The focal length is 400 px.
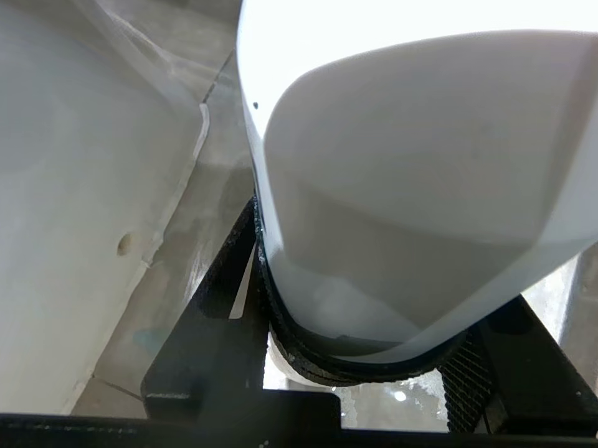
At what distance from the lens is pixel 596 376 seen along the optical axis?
0.712ft

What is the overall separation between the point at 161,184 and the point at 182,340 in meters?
0.26

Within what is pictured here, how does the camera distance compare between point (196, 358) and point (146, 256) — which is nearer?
point (196, 358)

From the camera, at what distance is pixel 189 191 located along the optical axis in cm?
33.8

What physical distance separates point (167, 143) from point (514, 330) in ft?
0.95

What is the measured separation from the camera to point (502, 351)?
7.4 centimetres

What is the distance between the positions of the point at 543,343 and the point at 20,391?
0.932 ft

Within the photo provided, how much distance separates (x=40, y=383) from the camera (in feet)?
0.84

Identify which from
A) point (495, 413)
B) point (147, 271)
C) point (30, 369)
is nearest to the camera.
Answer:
point (495, 413)

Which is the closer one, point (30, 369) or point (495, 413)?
point (495, 413)

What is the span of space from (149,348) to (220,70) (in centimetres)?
25.4

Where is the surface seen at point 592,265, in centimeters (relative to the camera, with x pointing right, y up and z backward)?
(19.1, -2.7, -25.1)

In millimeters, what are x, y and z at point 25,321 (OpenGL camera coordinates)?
(-160, -57, -239)

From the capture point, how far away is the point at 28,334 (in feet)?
0.79

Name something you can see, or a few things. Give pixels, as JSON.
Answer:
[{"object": "white plastic container", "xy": [423, 186]}]

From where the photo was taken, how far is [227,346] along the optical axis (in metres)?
0.07

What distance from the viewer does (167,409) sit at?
0.07 meters

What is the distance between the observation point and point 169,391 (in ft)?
0.22
